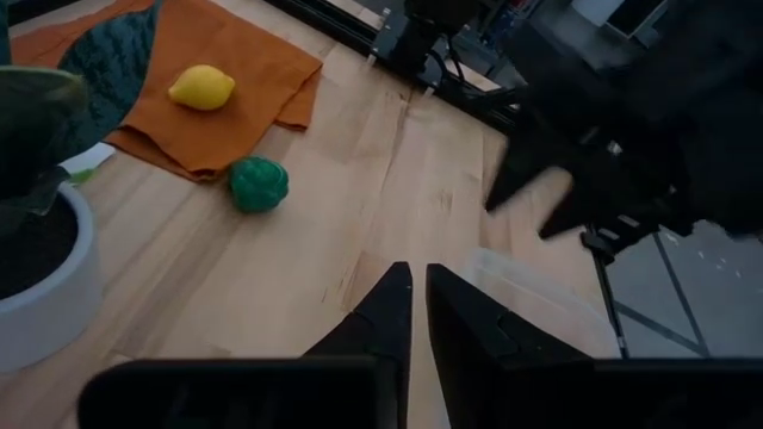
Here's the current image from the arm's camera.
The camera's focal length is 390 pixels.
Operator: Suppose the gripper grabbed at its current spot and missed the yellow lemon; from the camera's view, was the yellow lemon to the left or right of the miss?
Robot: left
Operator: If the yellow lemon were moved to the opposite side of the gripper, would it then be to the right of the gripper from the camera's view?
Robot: yes
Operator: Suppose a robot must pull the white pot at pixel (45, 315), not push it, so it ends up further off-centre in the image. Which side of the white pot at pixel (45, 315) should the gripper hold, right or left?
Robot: left
